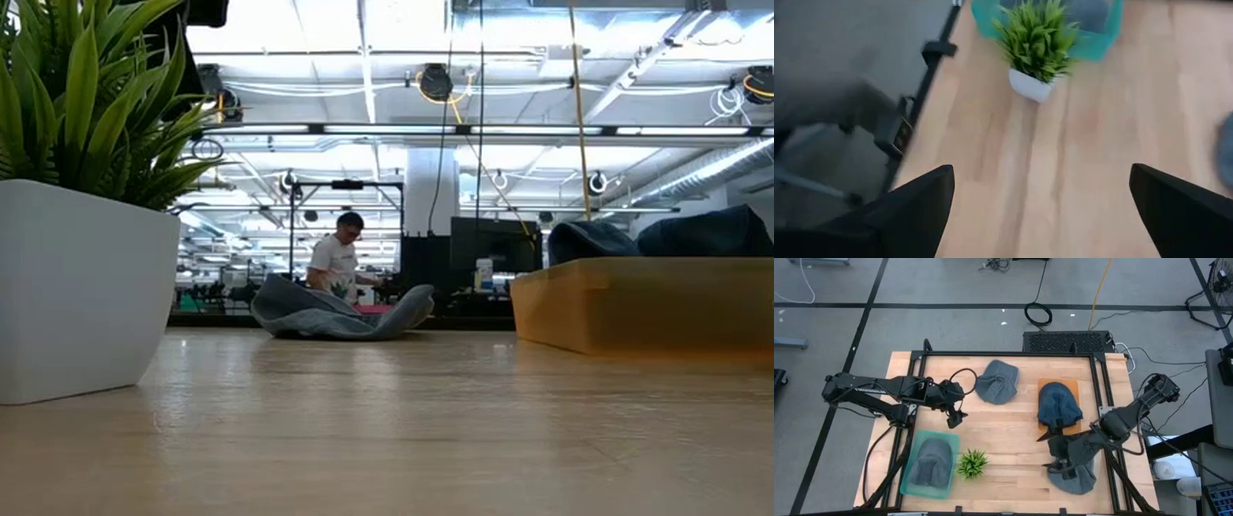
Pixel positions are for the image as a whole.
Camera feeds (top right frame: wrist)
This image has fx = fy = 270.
Input: Would the white pot at column 1031, row 85 be farther from the viewpoint than pixel column 940, row 221? True or false?
Output: True
Input: Is pixel column 1043, row 31 more remote from the camera than pixel column 1128, row 106? True or false?
Output: False
Input: Tell me the distance from the viewpoint to pixel column 1099, row 163. Roughly is fine.
Output: 15 inches
Input: How far away from the viewer does pixel column 1078, row 186 sit? Roughly is fine.
Output: 15 inches
Input: How far off is pixel column 1060, row 132 from whoever took this picture? Roughly is fine.
Output: 16 inches
Input: Estimate the distance between the camera and pixel column 969, row 61. Roughly is fine.
Output: 19 inches
Input: How much is the distance from pixel column 1128, row 106 to the white pot at column 1031, row 85? Roughly is fine.
Output: 7 inches
